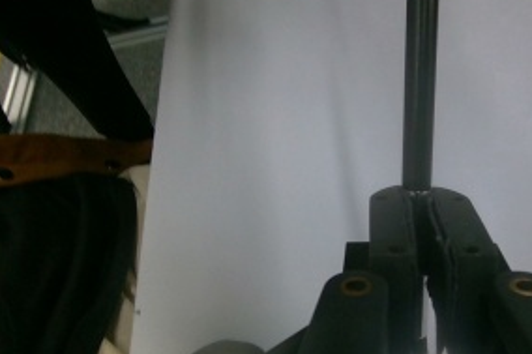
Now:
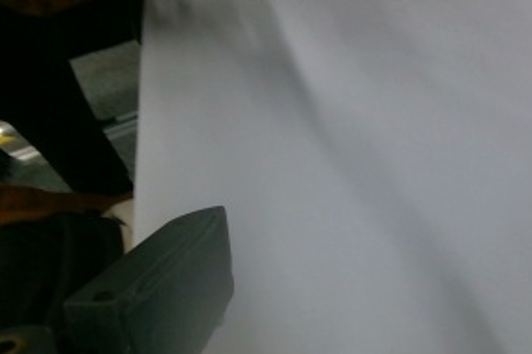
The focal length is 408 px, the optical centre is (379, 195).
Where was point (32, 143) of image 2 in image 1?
[56, 85]
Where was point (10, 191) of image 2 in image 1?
[32, 141]
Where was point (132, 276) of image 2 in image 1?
on the gripper
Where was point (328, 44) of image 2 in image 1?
[369, 62]
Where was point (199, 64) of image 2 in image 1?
[227, 59]
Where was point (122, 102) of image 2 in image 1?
[157, 2]
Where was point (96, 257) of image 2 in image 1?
[109, 236]
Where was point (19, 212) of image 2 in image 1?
[39, 166]
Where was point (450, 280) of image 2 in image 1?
out of view
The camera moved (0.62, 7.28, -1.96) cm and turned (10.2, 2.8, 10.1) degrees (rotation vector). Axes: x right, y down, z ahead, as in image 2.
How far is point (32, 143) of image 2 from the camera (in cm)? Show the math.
Same point in image 1: (56, 85)
Lens distortion: small
Without the rotation = (56, 85) rotated by (-10.2, -2.8, -10.1) degrees = (21, 217)
Parallax in y = 217 - 143 = 74 px
Pixels from centre = 217 - 195 = 22 px
Depth = (focal length * move down - pixels from centre * move ahead) / parallax = (408 * 7.28 - 22 * (-1.96)) / 74 = (2970.24 - (-43.12)) / 74 = 3013.36 / 74 = 40.7 cm
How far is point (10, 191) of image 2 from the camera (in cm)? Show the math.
Same point in image 1: (32, 141)
Lens distortion: small
Without the rotation = (32, 141) rotated by (-10.2, -2.8, -10.1) degrees = (-4, 279)
Parallax in y = 279 - 191 = 88 px
Pixels from centre = 279 - 195 = 84 px
Depth = (focal length * move down - pixels from centre * move ahead) / parallax = (408 * 7.28 - 84 * (-1.96)) / 88 = (2970.24 - (-164.64)) / 88 = 3134.88 / 88 = 35.6 cm
